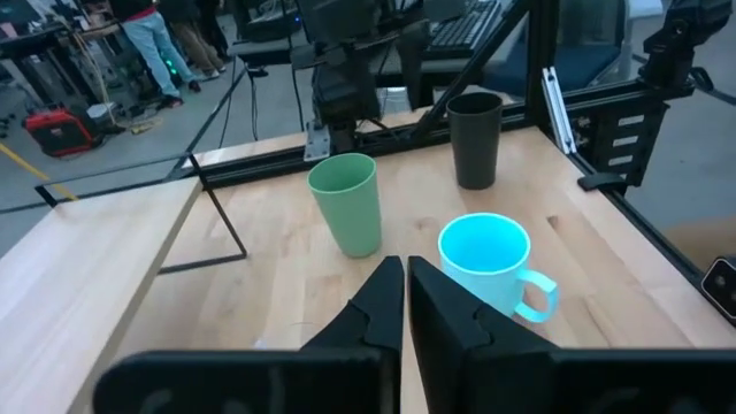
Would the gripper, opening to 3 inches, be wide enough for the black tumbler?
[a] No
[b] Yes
b
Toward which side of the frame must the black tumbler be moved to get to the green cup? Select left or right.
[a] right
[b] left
b
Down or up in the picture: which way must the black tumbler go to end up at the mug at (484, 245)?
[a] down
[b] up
a
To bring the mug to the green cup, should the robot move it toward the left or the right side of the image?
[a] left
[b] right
a
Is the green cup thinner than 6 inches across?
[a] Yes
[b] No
a
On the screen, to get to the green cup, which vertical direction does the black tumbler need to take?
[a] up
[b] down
b
